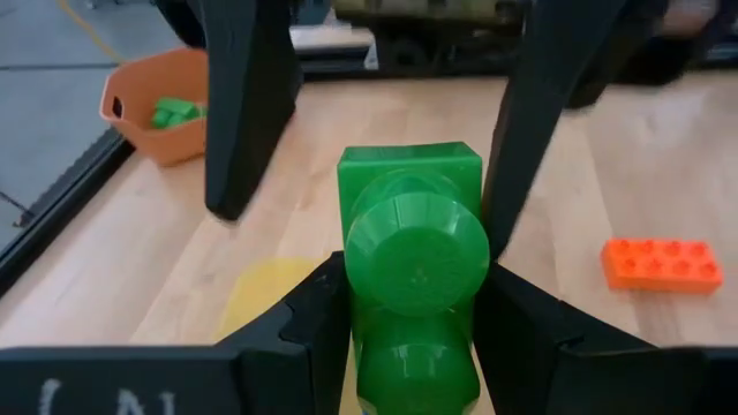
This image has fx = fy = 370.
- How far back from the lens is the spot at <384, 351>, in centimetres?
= 7.1
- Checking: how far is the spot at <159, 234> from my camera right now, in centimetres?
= 37.1
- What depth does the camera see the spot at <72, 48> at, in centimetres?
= 327.2
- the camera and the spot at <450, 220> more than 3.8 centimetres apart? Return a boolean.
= true
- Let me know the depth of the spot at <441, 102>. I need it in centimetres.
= 44.9
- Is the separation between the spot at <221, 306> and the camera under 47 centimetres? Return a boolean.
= true
